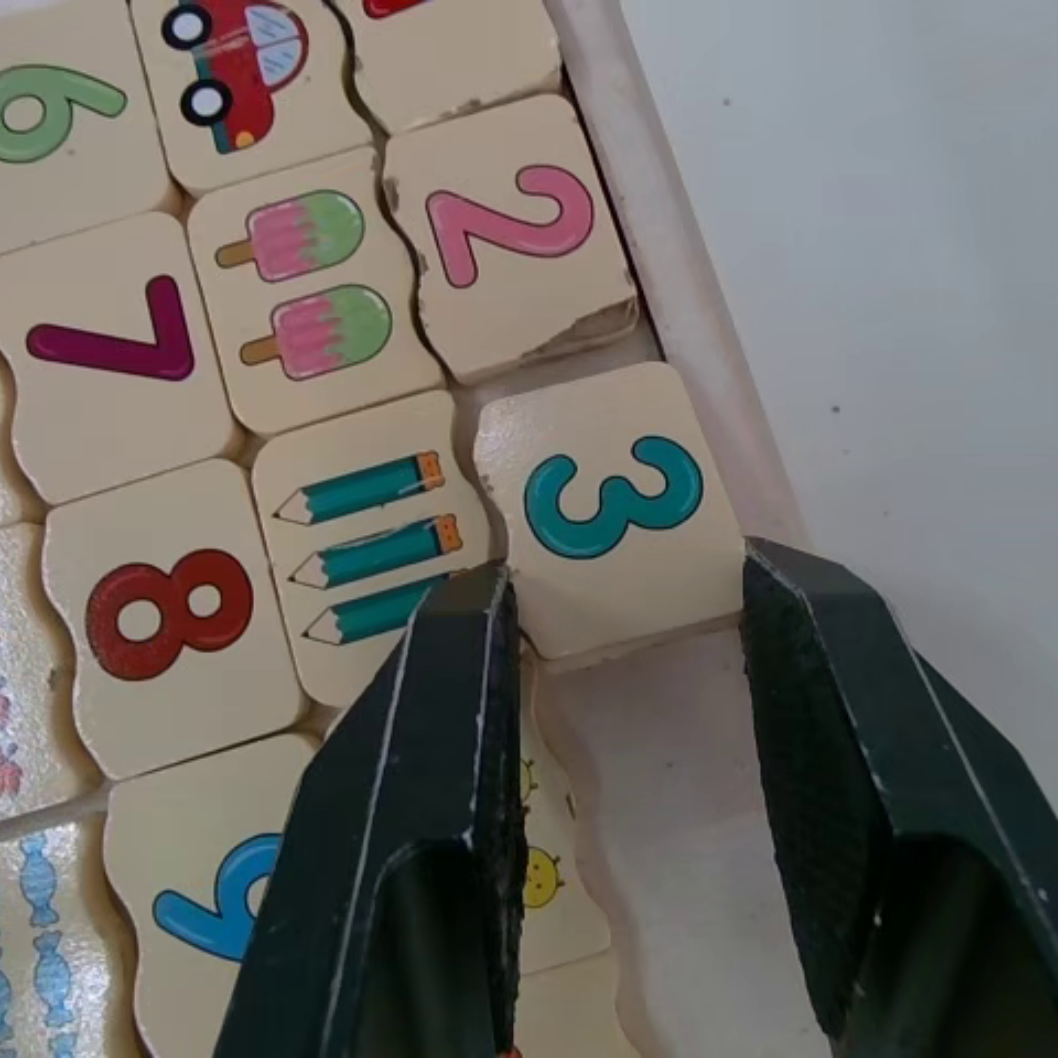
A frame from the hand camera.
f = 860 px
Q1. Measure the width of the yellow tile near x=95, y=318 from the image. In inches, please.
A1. 1.0 in

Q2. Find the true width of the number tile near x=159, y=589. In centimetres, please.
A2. 2.6 cm

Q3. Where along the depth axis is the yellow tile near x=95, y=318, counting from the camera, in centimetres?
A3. 11.2 cm

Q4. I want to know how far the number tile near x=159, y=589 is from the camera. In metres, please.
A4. 0.107 m

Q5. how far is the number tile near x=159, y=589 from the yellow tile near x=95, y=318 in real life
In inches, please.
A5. 1.5 in

